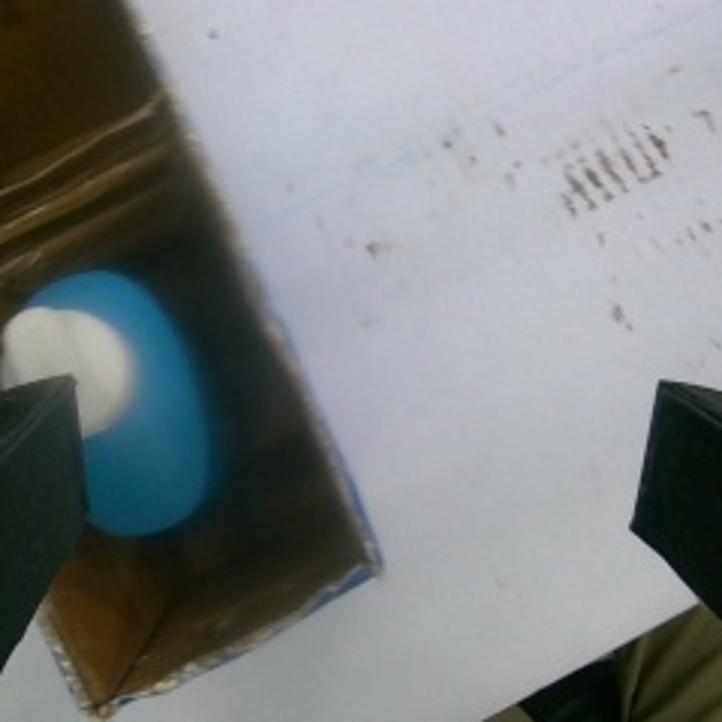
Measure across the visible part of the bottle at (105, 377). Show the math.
Actual size ≈ 8.1 cm
Endpoints: (52, 289), (189, 516)
Size in pixels = √((189 − 52)² + (516 − 289)²) = 265 px
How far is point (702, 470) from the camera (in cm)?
8.3
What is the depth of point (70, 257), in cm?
27.5
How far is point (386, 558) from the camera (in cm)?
35.6
